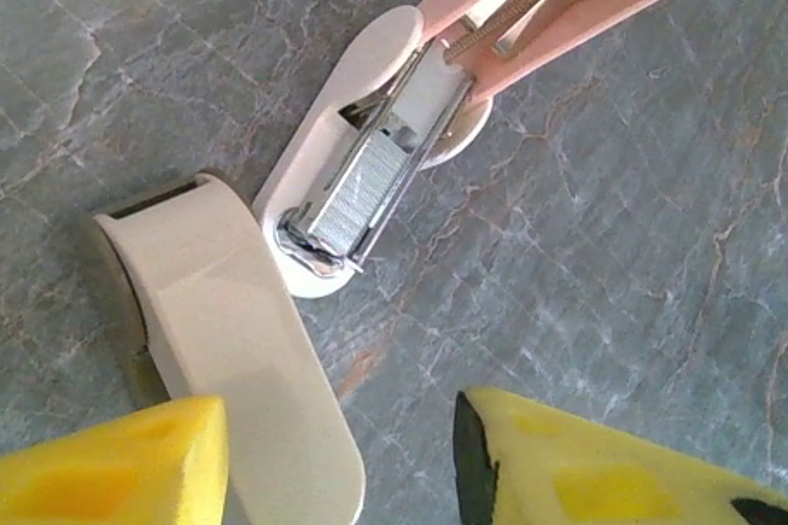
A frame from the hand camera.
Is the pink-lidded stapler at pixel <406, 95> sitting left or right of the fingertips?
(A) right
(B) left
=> A
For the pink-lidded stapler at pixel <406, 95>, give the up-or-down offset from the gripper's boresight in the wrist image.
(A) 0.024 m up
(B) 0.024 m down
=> A
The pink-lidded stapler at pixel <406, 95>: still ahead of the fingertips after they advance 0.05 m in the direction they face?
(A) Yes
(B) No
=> A
